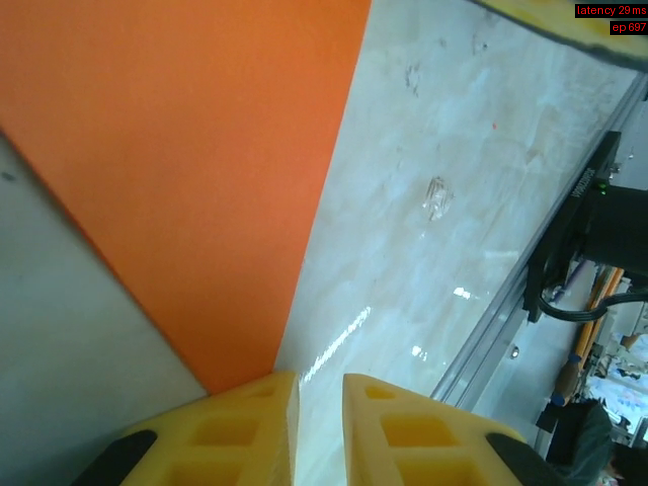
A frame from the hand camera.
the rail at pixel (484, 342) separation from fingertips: 17.6 centimetres
